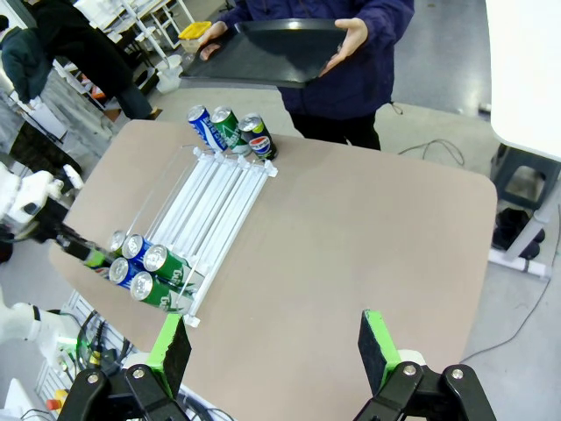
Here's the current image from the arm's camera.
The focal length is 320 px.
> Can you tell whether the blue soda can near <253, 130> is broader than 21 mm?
Yes.
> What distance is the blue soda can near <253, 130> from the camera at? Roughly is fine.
Approx. 644 mm.
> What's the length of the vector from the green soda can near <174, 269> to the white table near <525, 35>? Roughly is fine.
Approx. 1199 mm.
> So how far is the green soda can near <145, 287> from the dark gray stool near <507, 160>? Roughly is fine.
Approx. 1390 mm.
